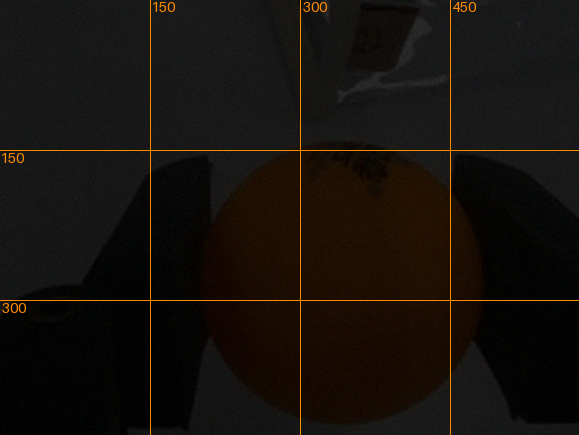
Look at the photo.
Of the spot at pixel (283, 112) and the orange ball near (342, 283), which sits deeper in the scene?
The more distant is the spot at pixel (283, 112).
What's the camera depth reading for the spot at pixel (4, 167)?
That's 22.9 cm.
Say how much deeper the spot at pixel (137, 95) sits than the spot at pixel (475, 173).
Approximately 13.1 cm.
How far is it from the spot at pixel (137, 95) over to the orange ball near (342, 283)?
Around 17.2 cm, point to point.
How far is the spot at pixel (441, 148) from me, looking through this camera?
21.8 cm, roughly.
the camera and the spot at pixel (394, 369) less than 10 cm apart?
yes
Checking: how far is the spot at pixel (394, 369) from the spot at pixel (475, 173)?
Somewhere around 3.7 cm.
